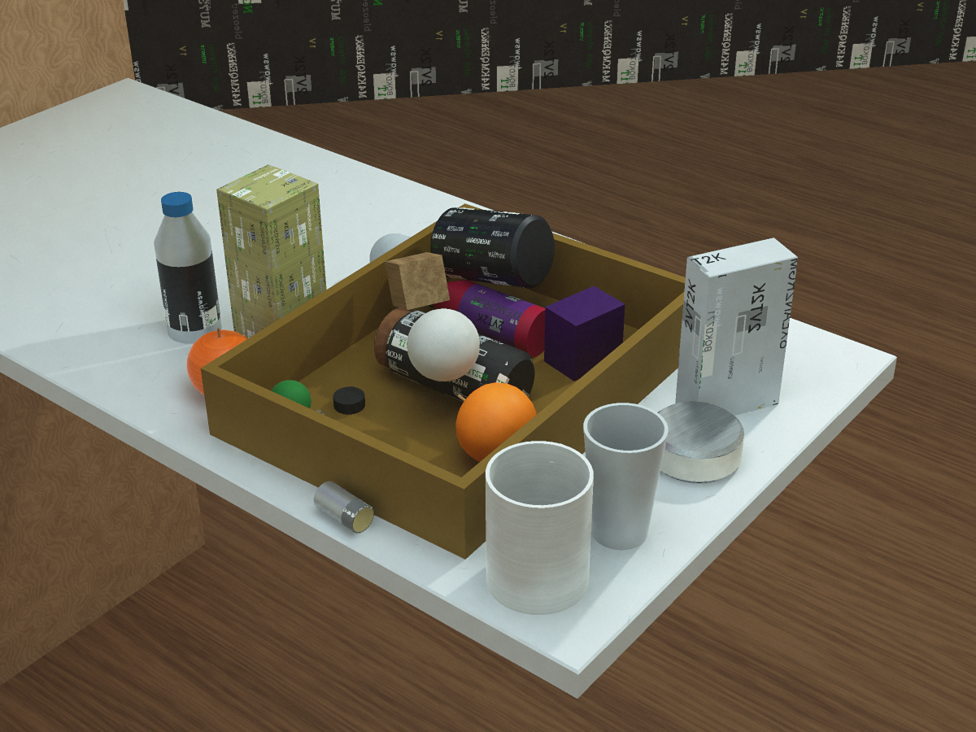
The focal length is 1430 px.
Question: From where this photo was taken, how far away is the block near column 582, row 331?
Answer: The distance from the camera to the block near column 582, row 331 comes out to 1.38 m.

Question: How big is the depth gap between the cap near column 349, row 400 and the cup near column 624, row 471?
Answer: The range offset of the cap near column 349, row 400 beyond the cup near column 624, row 471 is 0.22 m.

Question: The ball near column 443, row 345 is how far from the camera?
Answer: In camera coordinates, the ball near column 443, row 345 has a depth of 1.28 m.

